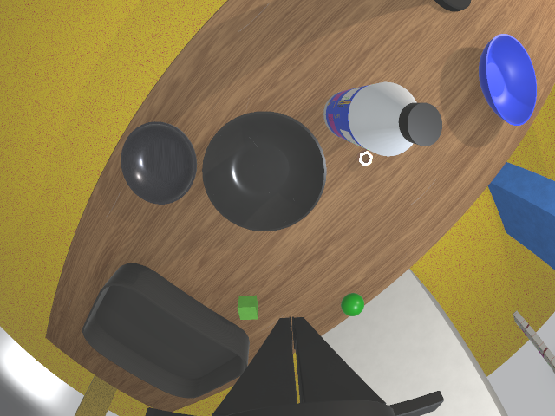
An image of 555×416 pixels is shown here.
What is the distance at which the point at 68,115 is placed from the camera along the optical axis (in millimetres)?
1042

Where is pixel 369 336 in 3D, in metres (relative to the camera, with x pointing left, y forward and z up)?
(-0.504, 1.204, -0.691)

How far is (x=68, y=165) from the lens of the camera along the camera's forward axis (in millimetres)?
1148

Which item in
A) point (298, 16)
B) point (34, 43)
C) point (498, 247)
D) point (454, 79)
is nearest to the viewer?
point (298, 16)

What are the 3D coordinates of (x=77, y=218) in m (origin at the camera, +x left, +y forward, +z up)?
(1.260, 1.276, -0.069)

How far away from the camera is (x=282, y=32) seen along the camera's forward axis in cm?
28.5

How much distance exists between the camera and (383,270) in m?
0.425

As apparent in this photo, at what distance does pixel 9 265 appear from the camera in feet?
4.728

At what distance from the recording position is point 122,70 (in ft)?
3.237

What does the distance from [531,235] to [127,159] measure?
1924 mm

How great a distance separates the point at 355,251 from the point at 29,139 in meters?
1.919

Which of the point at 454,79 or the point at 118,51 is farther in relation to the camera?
the point at 118,51

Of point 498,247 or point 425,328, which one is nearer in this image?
point 425,328

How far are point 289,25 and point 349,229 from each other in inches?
12.30

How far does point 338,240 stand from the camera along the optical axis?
0.399 metres

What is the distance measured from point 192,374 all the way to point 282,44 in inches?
28.66

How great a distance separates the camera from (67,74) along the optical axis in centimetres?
95.3
